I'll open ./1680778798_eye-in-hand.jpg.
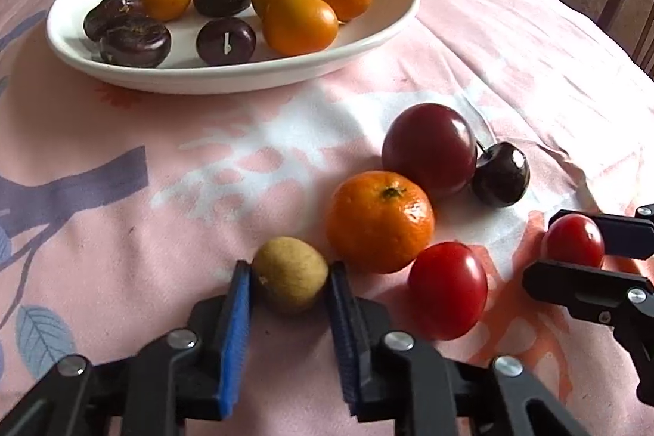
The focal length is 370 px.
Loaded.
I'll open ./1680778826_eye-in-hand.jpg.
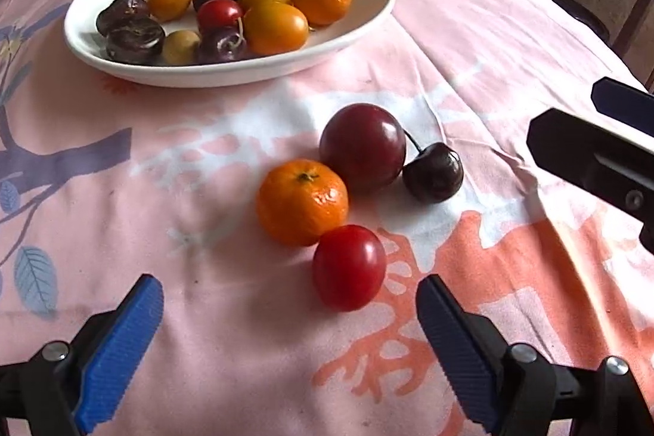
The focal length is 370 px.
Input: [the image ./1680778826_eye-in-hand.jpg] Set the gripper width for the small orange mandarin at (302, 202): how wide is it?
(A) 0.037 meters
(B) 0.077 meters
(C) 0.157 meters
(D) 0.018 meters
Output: (A) 0.037 meters
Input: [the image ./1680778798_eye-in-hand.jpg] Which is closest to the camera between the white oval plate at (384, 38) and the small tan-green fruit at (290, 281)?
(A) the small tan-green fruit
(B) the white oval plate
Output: (A) the small tan-green fruit
